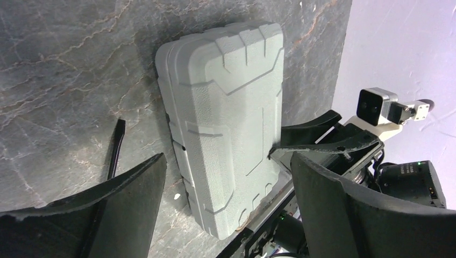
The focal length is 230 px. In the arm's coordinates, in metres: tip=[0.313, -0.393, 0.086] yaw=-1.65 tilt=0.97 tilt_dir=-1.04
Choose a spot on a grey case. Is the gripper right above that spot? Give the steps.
Grey case: at (220, 65)
Going straight down, the gripper lands at: (187, 142)
Offset right in the image ≈ 0.019 m
Offset up in the image ≈ 0.054 m
Image right, in the arm's axes = (cos(yaw), sin(yaw)) = (cos(-1.65), sin(-1.65)) = (-0.079, -0.997)
Image up, in the arm's axes = (-sin(yaw), cos(yaw)) = (0.997, -0.079)
Move = offset right × image right + offset up × image up = 0.019 × (-0.079, -0.997) + 0.054 × (0.997, -0.079) = (0.052, -0.023) m
Target = tip + move = (0.313, -0.393) + (0.052, -0.023) = (0.365, -0.416) m
Length of the move = √(0.052² + (-0.023)²) = 0.057 m
Lined up (within 0.02 m)? 0.057 ≥ 0.02, so no
